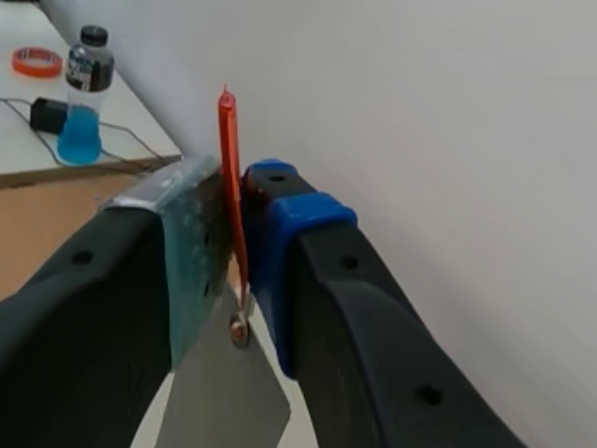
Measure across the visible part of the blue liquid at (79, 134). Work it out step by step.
Actual size: about 9.0 cm
Opposite edges: (79, 107), (79, 163)
Size in pixels = 163 - 107 = 56 px
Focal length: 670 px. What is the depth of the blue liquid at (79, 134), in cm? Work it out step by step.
Depth = focal length * actual size / size in pixels = 670 * 9.0 / 56 = 107.7 cm
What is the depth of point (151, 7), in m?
1.229
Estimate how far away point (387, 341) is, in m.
0.073
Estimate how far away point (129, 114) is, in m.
1.229
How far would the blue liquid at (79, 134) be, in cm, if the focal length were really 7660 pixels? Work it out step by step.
Depth = focal length * actual size / size in pixels = 7660 * 9.0 / 56 = 1231.1 cm
